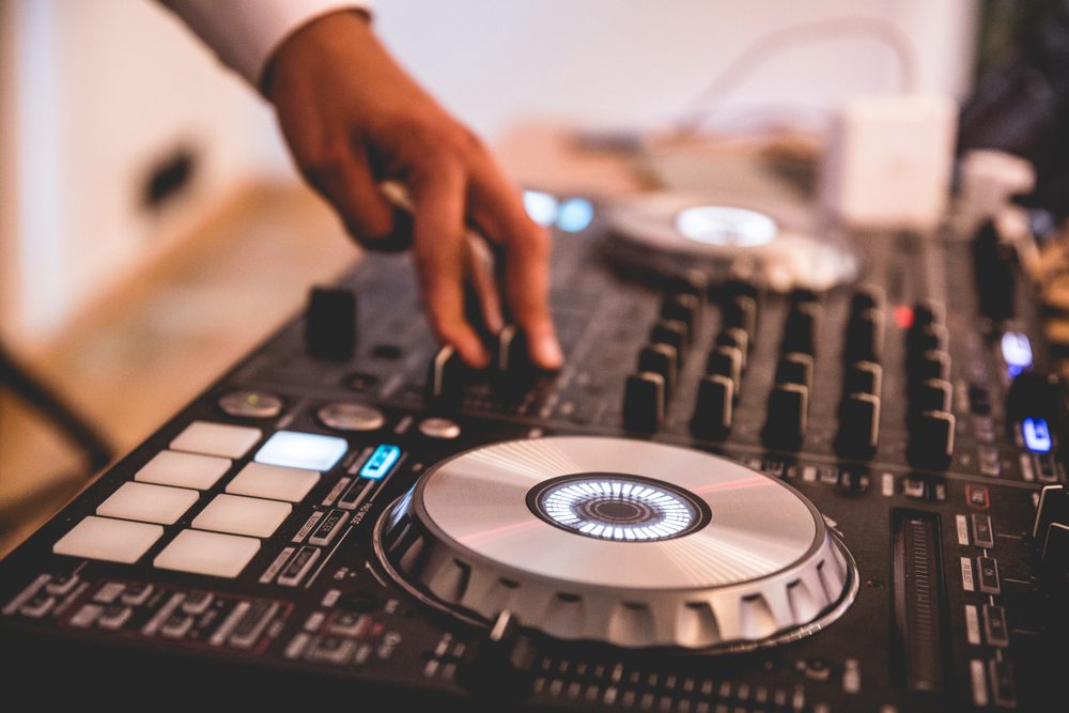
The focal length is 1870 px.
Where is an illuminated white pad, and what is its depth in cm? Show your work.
Pixel: (108, 540)
Edges: (52, 545), (163, 535)
Span in pixels = √((163 - 52)² + (545 - 535)²) = 111 px
Actual span ≈ 4.6 cm
Depth = focal length × actual span / span in pixels = 1870 × 4.6 / 111 = 77.5 cm
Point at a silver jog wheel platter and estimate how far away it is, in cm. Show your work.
Pixel: (619, 547)
Edges: (380, 522), (854, 573)
Span in pixels = √((854 - 380)² + (573 - 522)²) = 477 px
Actual span ≈ 19.4 cm
Depth = focal length × actual span / span in pixels = 1870 × 19.4 / 477 = 76.1 cm
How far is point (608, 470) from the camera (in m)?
0.822
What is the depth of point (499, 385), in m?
0.955
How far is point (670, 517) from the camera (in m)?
0.789
